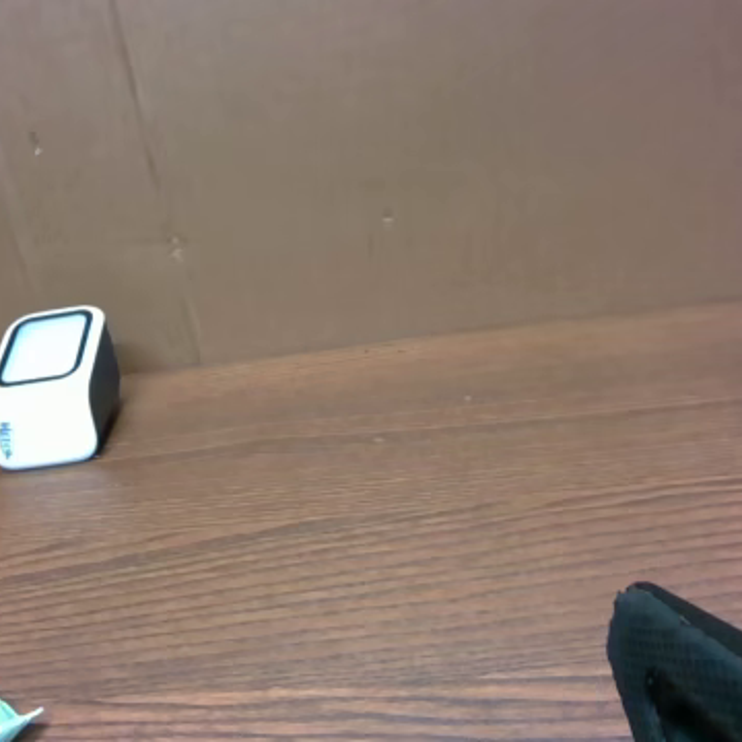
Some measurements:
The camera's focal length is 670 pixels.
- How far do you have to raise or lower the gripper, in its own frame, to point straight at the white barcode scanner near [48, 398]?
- 15.9 cm down
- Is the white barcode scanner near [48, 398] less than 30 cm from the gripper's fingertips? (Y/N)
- N
